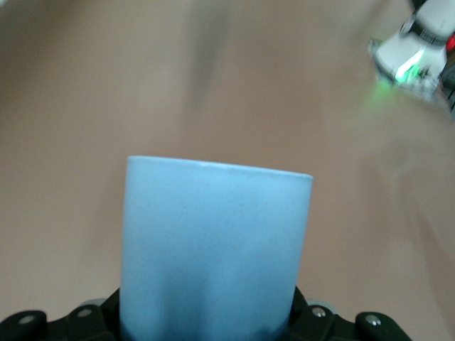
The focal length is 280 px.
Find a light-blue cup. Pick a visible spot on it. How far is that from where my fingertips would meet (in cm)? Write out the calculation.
Where the fingertips would meet: at (212, 277), depth ≈ 16.4 cm
Light-blue cup: at (214, 231), depth ≈ 8.8 cm
Forward = object depth − fingertip depth = 8.8 − 16.4 = -7.6 cm
Right of the fingertips ≈ 0.5 cm
Down from the fingertips ≈ -4.4 cm
Distance = √(forward² + right² + down²) = √((-7.6)² + 0.5² + (-4.4)²) = 8.8 cm
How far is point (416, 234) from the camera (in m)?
0.590
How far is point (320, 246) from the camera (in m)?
0.507
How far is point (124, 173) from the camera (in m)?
0.464
